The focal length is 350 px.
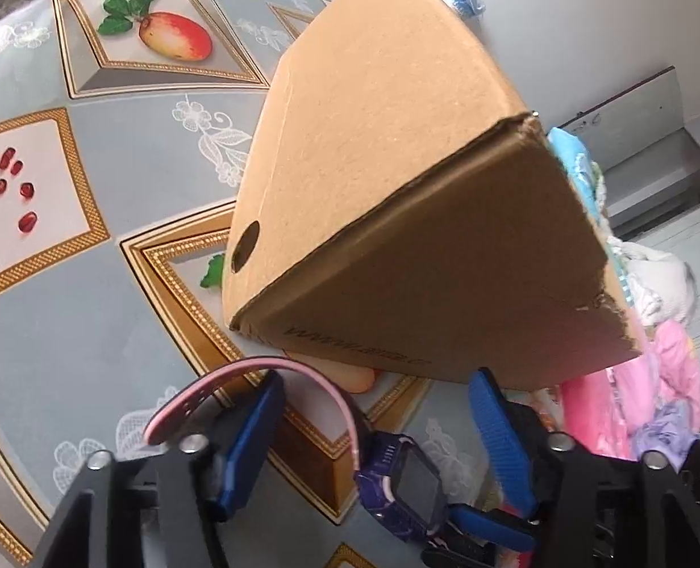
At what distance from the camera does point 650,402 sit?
21.55 inches

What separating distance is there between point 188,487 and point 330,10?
24.2 centimetres

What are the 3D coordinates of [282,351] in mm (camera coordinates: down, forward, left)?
(26, 134, 27)

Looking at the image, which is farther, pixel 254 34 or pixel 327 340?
pixel 254 34

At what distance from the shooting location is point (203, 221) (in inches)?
5.18

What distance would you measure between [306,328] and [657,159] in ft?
12.559

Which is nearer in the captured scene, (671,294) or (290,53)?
(290,53)

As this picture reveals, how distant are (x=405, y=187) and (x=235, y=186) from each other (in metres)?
0.112

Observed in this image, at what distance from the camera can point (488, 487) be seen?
0.186 meters

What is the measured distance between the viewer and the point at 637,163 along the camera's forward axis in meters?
2.327

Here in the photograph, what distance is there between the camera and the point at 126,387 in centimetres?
8.8

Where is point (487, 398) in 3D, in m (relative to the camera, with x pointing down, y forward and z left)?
(0.036, 0.099, -0.043)

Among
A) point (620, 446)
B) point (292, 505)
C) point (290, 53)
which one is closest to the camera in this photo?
point (292, 505)

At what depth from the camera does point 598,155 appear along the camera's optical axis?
233.8 cm

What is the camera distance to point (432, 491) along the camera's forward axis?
0.424 feet

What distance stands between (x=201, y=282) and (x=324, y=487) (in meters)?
0.090

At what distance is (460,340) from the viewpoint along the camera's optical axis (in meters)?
0.131

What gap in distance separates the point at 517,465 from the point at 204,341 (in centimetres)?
10.4

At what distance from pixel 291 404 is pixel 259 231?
0.065 metres

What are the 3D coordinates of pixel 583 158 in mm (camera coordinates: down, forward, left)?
(-350, 750, -627)

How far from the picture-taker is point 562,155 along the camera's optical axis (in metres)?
0.753

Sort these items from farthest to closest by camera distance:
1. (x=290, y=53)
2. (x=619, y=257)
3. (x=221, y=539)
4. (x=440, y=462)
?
(x=619, y=257) > (x=290, y=53) > (x=440, y=462) > (x=221, y=539)

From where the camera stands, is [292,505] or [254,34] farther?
[254,34]
